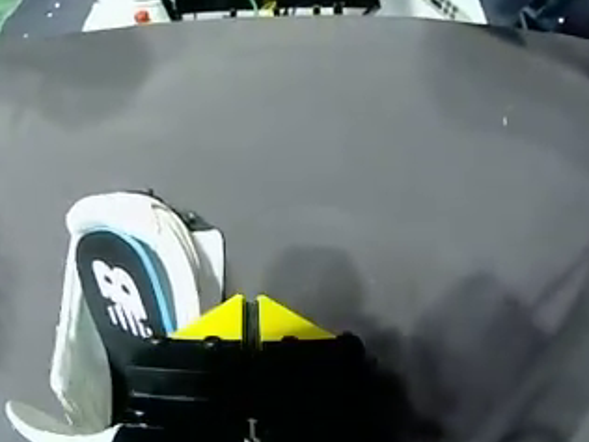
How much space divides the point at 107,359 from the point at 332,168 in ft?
0.742

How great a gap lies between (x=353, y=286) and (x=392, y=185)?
0.087 m

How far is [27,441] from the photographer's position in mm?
261

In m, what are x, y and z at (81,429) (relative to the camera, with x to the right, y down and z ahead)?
(-0.118, 0.127, 0.181)

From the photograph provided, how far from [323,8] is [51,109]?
1.733ft

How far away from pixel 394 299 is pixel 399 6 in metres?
0.585

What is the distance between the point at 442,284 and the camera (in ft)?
0.948

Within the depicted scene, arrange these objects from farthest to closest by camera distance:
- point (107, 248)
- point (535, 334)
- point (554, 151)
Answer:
point (554, 151), point (535, 334), point (107, 248)

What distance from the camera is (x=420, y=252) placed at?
0.297 meters

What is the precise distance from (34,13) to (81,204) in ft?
6.536

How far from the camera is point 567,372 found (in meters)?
0.257

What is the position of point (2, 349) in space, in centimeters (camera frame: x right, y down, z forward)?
(-27.0, 13.7, 28.7)

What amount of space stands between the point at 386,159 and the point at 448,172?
5.4cm

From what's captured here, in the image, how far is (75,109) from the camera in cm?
35.7

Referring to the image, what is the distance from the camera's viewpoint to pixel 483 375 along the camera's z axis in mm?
266

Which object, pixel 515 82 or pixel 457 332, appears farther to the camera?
pixel 515 82

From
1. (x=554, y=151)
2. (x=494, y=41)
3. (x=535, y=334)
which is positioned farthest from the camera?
(x=494, y=41)

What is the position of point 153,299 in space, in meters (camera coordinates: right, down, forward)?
(-0.080, 0.047, 0.215)

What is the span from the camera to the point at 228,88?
350 mm

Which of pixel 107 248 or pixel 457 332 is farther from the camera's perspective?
pixel 457 332

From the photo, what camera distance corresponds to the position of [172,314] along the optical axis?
0.218 metres

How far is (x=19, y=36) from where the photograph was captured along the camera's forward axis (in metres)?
1.424
